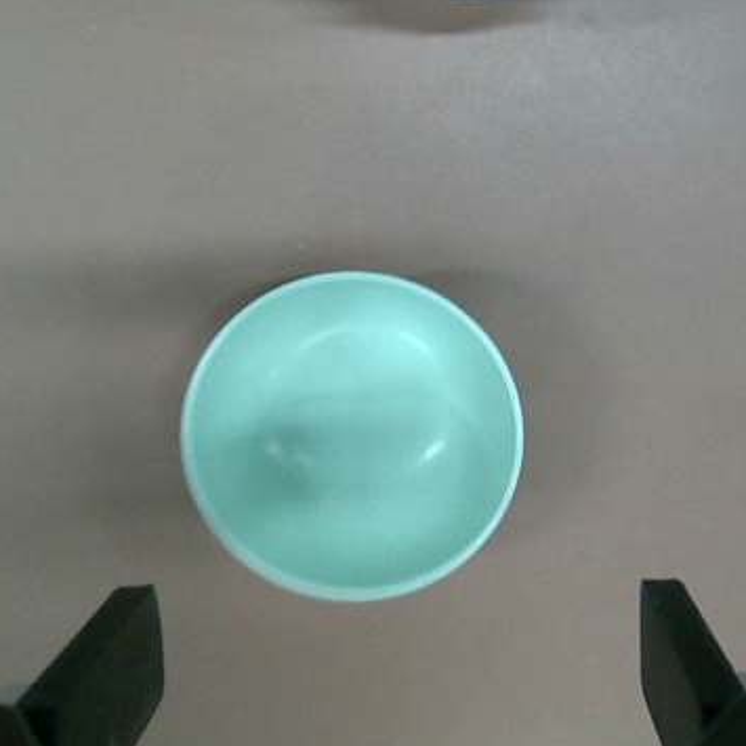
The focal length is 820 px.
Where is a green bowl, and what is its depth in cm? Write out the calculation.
Position in the image: (354, 433)
Endpoints: (181, 436), (522, 436)
Size in the image = 522 - 181 = 341 px
Actual size ≈ 13.8 cm
Depth = focal length × actual size / size in the image = 820 × 13.8 / 341 = 33.2 cm
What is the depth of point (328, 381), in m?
0.35
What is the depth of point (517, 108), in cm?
34.7
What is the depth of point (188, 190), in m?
0.35
